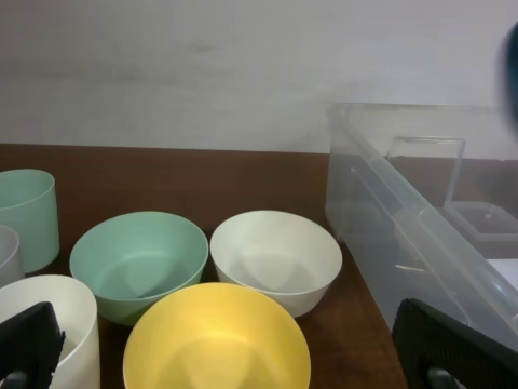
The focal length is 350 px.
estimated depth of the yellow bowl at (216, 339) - 283 millimeters
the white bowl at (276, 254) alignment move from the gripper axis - right: 50 millimeters, down: 151 millimeters
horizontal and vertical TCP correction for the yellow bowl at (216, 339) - left: 11 millimeters, down: 157 millimeters
